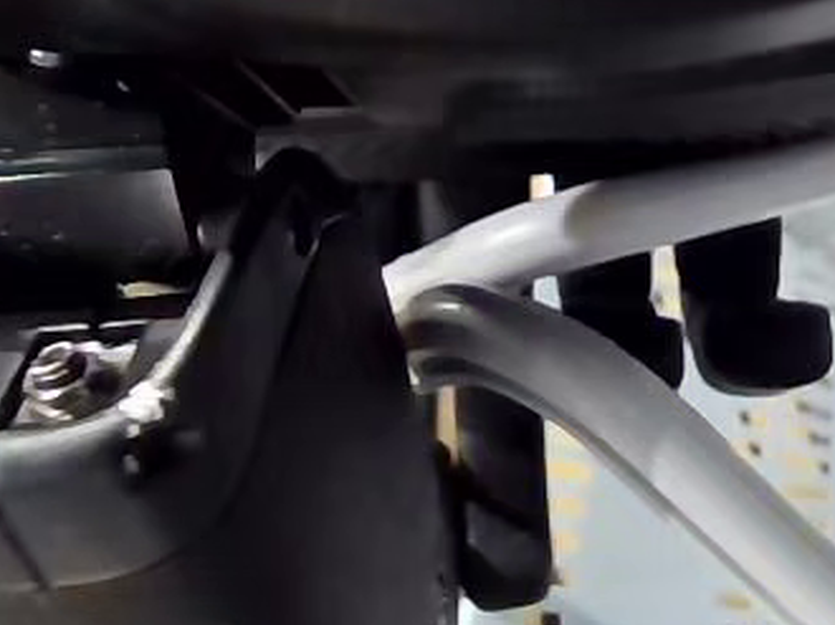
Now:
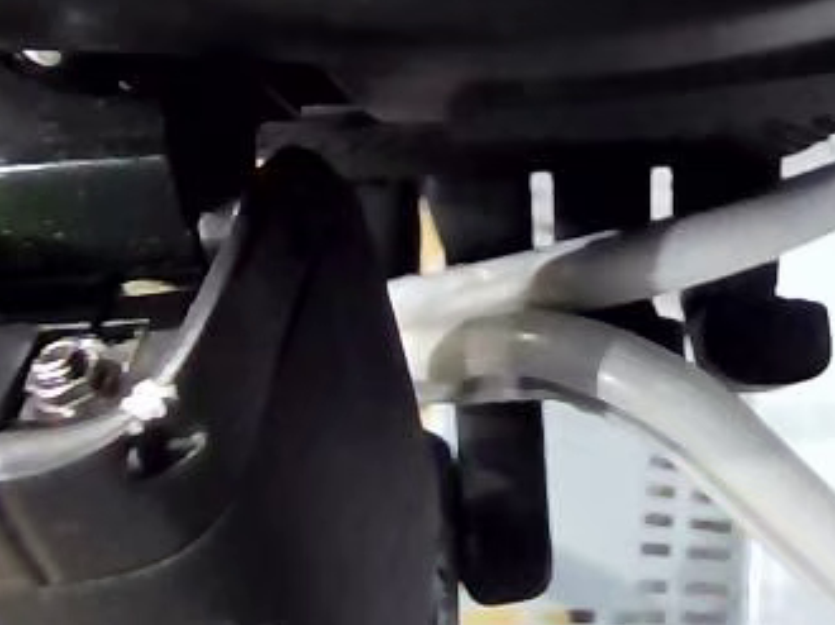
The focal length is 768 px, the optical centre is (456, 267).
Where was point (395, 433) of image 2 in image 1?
on the gripper
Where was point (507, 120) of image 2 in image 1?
on the gripper
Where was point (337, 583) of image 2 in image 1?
on the gripper
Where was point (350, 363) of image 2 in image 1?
on the gripper
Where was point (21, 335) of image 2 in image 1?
on the gripper
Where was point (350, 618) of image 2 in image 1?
on the gripper
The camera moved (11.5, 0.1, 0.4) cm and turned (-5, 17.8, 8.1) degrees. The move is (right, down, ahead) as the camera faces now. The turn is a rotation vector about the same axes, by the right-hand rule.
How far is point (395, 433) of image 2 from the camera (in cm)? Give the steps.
Match in image 1: it moves with the camera, so can't triangulate
Depth: about 7.6 cm
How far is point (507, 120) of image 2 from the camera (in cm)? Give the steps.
Match in image 1: it moves with the camera, so can't triangulate
Depth: about 6.7 cm
